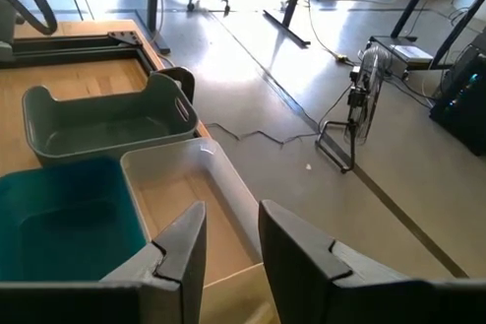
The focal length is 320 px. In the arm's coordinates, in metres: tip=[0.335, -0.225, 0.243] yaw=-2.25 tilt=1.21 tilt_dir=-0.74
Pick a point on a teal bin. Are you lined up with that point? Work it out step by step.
Teal bin: at (63, 222)
Spot straight below the gripper: below the picture
Error right in the picture ~ -0.143 m
Error up in the picture ~ 0.158 m
Picture right, in the arm's axes = (cos(yaw), sin(yaw)) = (cos(-2.25), sin(-2.25)) = (-0.628, -0.778)
Picture up, in the arm's axes = (-sin(yaw), cos(yaw)) = (0.778, -0.628)
Move = error right * picture right + error up * picture up = -0.143 * (-0.628, -0.778) + 0.158 * (0.778, -0.628) = (0.213, 0.012) m
Goal = tip + move = (0.335, -0.225) + (0.213, 0.012) = (0.548, -0.213) m
Distance to move = sqrt(0.213**2 + 0.012**2) = 0.213 m
Lined up (within 0.02 m)? 0.213 >= 0.02, so no
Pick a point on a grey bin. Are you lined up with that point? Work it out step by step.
Grey bin: at (107, 123)
Spot straight below the gripper: below the picture
Error right in the picture ~ -0.132 m
Error up in the picture ~ 0.333 m
Picture right, in the arm's axes = (cos(yaw), sin(yaw)) = (cos(-2.25), sin(-2.25)) = (-0.628, -0.778)
Picture up, in the arm's axes = (-sin(yaw), cos(yaw)) = (0.778, -0.628)
Move = error right * picture right + error up * picture up = -0.132 * (-0.628, -0.778) + 0.333 * (0.778, -0.628) = (0.342, -0.106) m
Goal = tip + move = (0.335, -0.225) + (0.342, -0.106) = (0.677, -0.331) m
Distance to move = sqrt(0.342**2 + (-0.106)**2) = 0.358 m
Lined up (within 0.02 m)? 0.358 >= 0.02, so no
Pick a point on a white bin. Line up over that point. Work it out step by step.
White bin: at (181, 192)
Spot straight below the gripper: below the picture
Error right in the picture ~ -0.009 m
Error up in the picture ~ 0.219 m
Picture right, in the arm's axes = (cos(yaw), sin(yaw)) = (cos(-2.25), sin(-2.25)) = (-0.628, -0.778)
Picture up, in the arm's axes = (-sin(yaw), cos(yaw)) = (0.778, -0.628)
Move = error right * picture right + error up * picture up = -0.009 * (-0.628, -0.778) + 0.219 * (0.778, -0.628) = (0.176, -0.131) m
Goal = tip + move = (0.335, -0.225) + (0.176, -0.131) = (0.511, -0.356) m
Distance to move = sqrt(0.176**2 + (-0.131)**2) = 0.219 m
Already lined up (within 0.02 m)? 0.219 >= 0.02, so no
